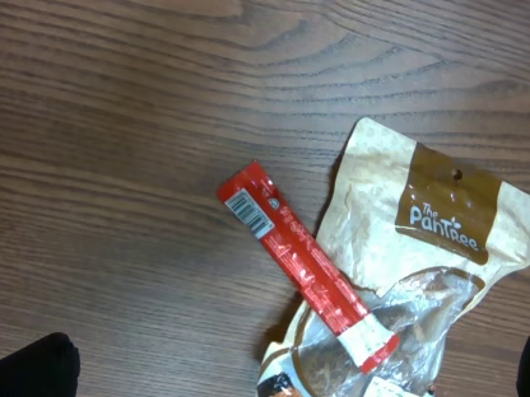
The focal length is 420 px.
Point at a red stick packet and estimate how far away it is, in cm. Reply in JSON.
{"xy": [249, 195], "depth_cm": 27.0}
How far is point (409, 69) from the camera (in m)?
0.269
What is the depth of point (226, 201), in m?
0.272
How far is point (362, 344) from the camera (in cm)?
27.6
